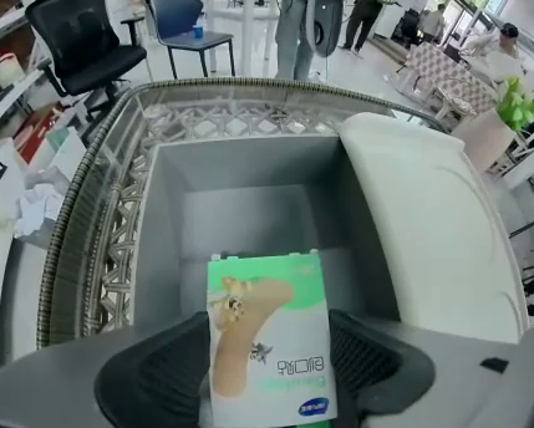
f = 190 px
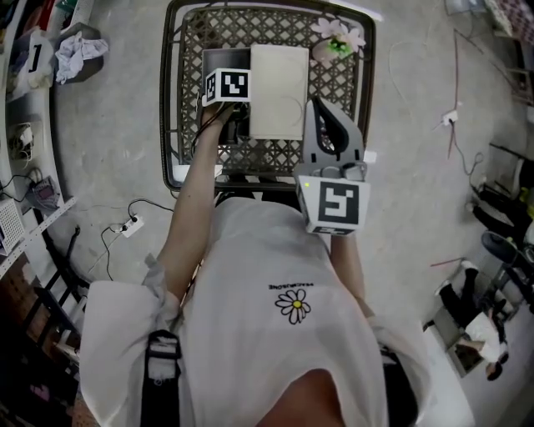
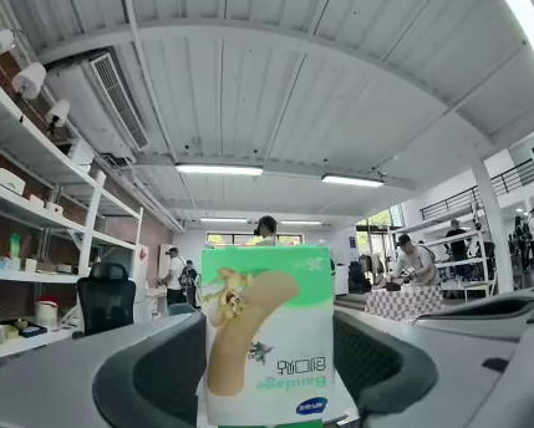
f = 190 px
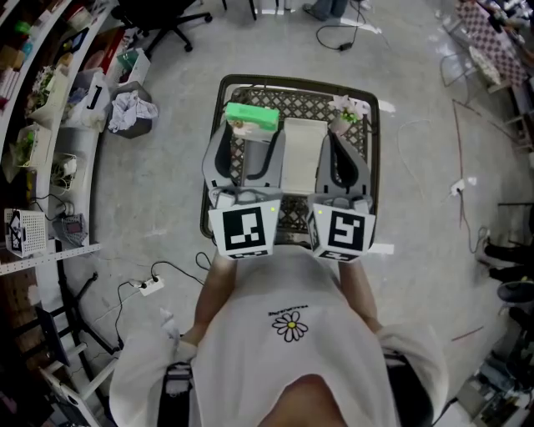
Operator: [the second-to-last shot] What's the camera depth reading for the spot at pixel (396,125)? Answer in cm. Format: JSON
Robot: {"result_cm": 209.3}
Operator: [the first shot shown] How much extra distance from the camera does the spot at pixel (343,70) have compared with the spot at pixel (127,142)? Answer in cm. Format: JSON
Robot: {"result_cm": 171.2}
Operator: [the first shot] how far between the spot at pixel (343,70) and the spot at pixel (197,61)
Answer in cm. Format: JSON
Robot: {"result_cm": 168.6}
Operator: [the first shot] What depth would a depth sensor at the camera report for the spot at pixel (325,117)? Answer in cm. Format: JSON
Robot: {"result_cm": 25.8}
